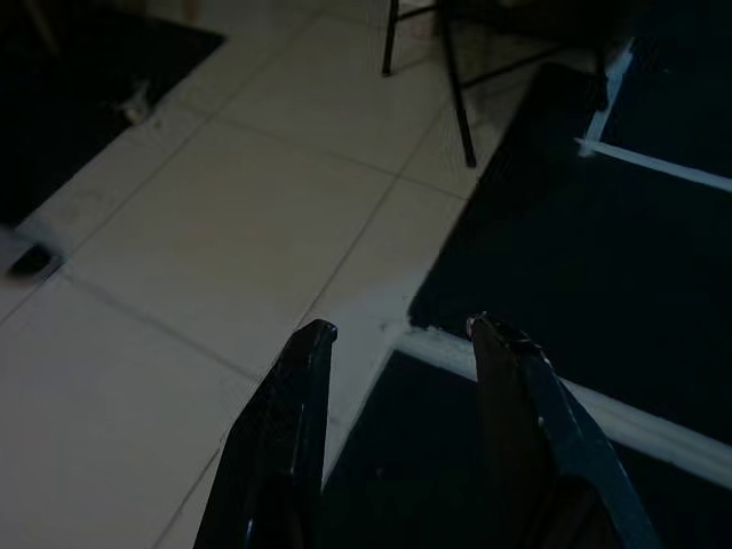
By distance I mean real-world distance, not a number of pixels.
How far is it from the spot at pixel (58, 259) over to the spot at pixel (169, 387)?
approx 42.1 centimetres
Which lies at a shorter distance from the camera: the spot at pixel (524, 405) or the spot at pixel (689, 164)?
The spot at pixel (524, 405) is nearer.
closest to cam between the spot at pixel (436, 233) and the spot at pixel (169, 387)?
The spot at pixel (169, 387), I think.
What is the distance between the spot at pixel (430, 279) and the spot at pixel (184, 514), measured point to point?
It's about 57.4 centimetres.
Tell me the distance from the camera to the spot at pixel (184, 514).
It's about 73.4 centimetres away.
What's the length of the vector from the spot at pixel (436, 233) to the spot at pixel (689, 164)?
58.4 centimetres or so.
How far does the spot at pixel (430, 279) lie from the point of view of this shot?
Depth: 90.0 centimetres.
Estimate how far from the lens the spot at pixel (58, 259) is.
Around 99.7 centimetres.
